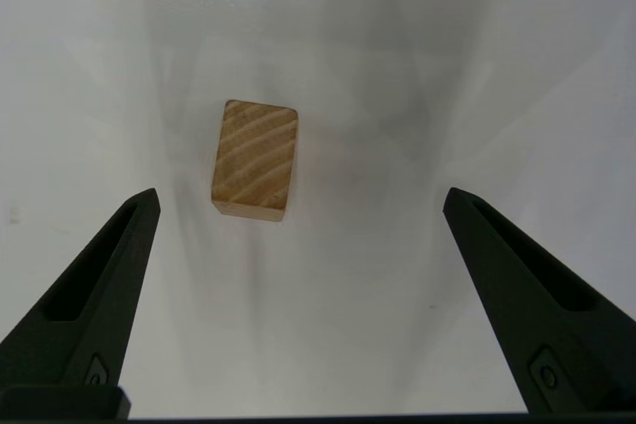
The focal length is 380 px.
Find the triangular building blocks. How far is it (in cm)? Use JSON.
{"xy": [255, 159], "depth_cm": 12.6}
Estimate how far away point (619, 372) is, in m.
0.064
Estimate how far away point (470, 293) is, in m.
0.172
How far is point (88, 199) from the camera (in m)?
0.160
